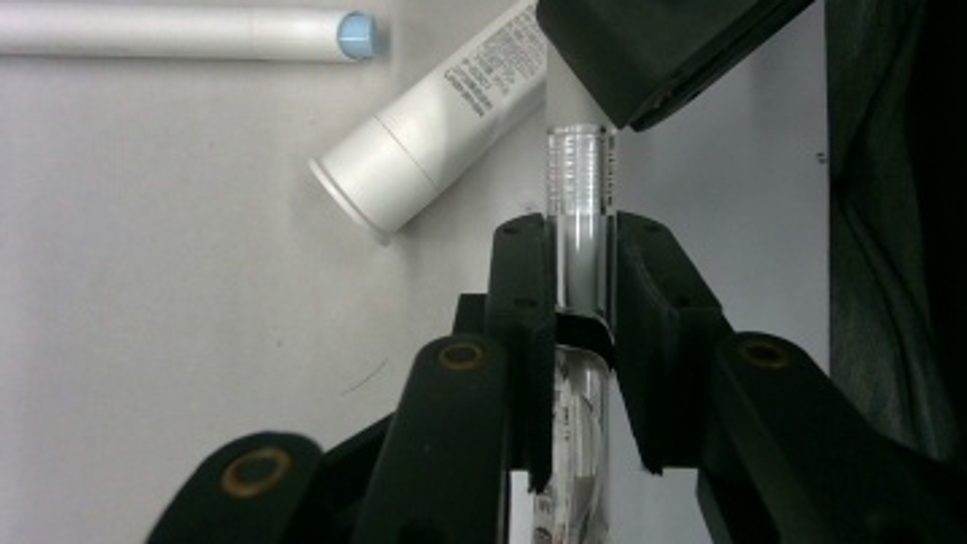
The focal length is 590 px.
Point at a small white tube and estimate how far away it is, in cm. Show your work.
Location: (1, 25)
Edges: (166, 58), (167, 6)
Size in the image = sqrt((167 - 166)^2 + (58 - 6)^2) = 52 px
True size: about 1.2 cm
Distance from the camera = focal length * true size / size in the image = 590 * 1.2 / 52 = 13.6 cm
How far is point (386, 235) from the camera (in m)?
0.135
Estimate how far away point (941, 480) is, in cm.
5.9
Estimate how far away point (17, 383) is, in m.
0.145
